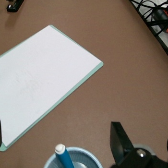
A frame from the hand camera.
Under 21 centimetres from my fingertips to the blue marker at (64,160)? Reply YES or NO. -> YES
